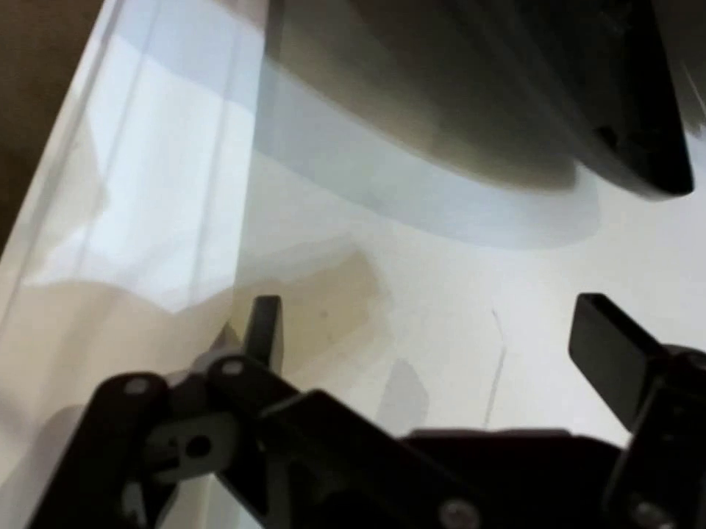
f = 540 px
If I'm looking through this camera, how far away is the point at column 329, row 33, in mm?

~281mm

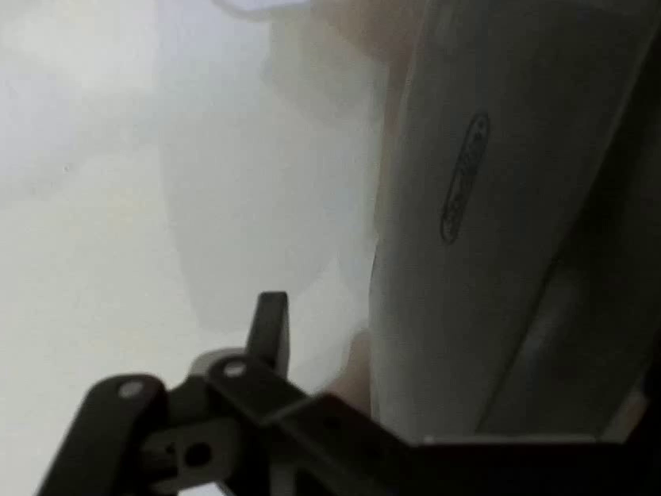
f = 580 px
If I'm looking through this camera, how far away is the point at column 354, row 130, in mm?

~499mm

